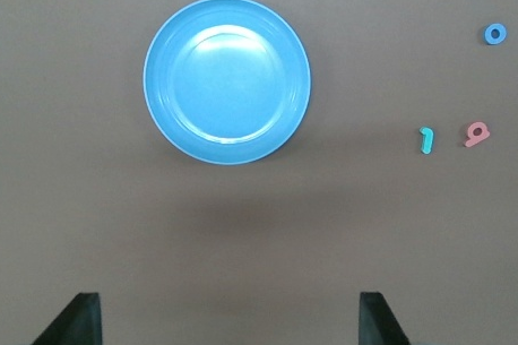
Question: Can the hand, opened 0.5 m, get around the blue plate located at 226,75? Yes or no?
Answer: Yes.

